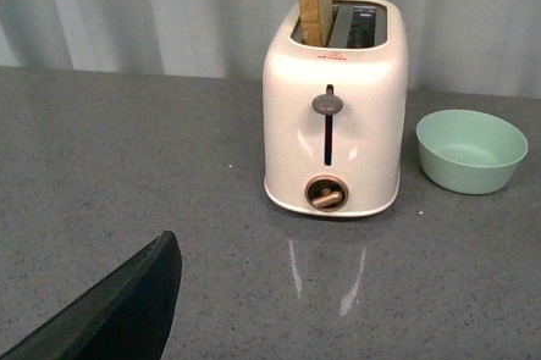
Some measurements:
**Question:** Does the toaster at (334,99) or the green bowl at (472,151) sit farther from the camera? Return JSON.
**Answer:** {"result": "green bowl"}

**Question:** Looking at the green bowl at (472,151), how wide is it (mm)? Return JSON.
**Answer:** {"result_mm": 114}

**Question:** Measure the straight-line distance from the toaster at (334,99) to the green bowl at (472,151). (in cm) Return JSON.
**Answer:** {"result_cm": 26.7}

